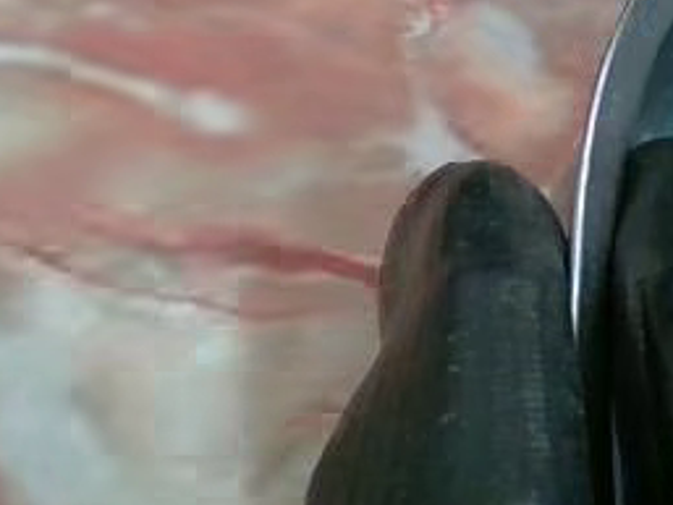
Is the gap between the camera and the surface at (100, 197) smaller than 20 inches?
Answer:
yes
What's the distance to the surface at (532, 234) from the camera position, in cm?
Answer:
8.6
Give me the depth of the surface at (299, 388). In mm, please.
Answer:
219
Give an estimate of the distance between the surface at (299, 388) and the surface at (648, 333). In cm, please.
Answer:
15.2
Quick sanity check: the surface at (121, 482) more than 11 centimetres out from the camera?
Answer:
yes
